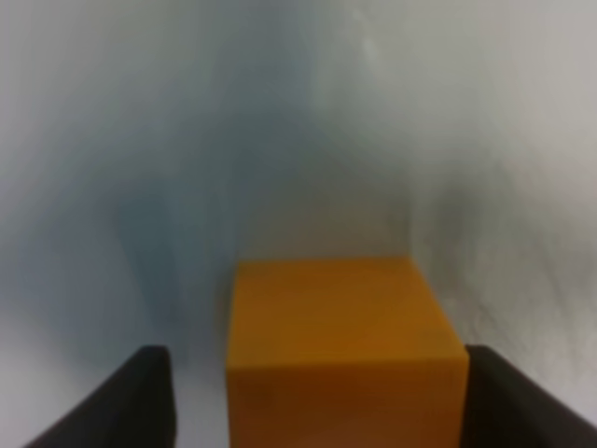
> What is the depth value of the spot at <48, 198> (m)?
The camera is 0.137 meters from the spot at <48, 198>.
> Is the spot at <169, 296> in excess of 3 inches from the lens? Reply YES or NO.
YES.
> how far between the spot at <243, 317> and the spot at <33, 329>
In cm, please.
roughly 6.7 centimeters
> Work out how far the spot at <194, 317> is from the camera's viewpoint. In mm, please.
151 millimeters or so.
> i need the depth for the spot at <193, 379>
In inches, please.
I'd say 6.2 inches.
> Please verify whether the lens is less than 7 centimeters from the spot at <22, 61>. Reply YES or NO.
NO.
